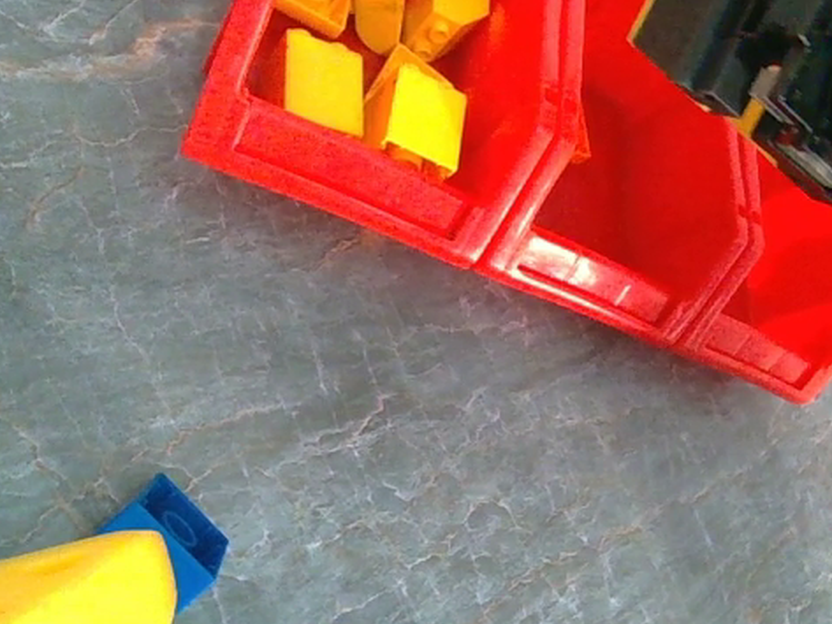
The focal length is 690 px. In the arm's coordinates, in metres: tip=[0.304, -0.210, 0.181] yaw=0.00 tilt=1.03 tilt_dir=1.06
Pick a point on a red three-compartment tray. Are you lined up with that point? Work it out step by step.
Red three-compartment tray: at (671, 236)
Going straight down, the gripper lands at: (208, 582)
Gap right in the picture ~ 0.207 m
Gap up in the picture ~ 0.170 m
Picture right, in the arm's axes = (cos(yaw), sin(yaw)) = (cos(0.00), sin(0.00)) = (1.000, 0.000)
Picture up, in the arm's axes = (-sin(yaw), cos(yaw)) = (0.000, 1.000)
Move = gap right * picture right + gap up * picture up = 0.207 * (1.000, 0.000) + 0.170 * (0.000, 1.000) = (0.207, 0.170) m
New position = tip + move = (0.304, -0.210) + (0.207, 0.170) = (0.511, -0.040) m
Distance to move = sqrt(0.207**2 + 0.170**2) = 0.268 m
Lined up (within 0.02 m)? 0.268 >= 0.02, so no
